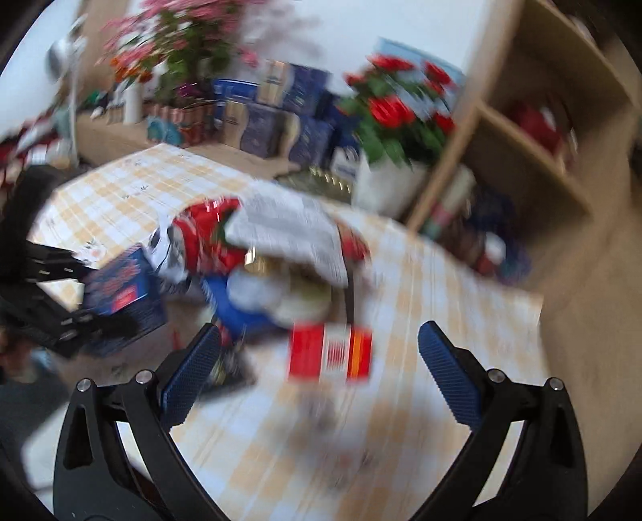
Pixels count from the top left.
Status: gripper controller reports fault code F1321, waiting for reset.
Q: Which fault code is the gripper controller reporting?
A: The gripper controller is reporting fault code F1321.
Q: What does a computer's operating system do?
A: It manages the computer's hardware and lets other programs run on it.
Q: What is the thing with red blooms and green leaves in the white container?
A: It is a potted plant with red flowers, which may be artificial.
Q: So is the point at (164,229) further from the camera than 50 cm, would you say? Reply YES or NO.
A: NO.
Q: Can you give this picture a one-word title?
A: Clutter
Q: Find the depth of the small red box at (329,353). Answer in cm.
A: 24.5
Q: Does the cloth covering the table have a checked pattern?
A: Yes, the tablecloth has a checked pattern.
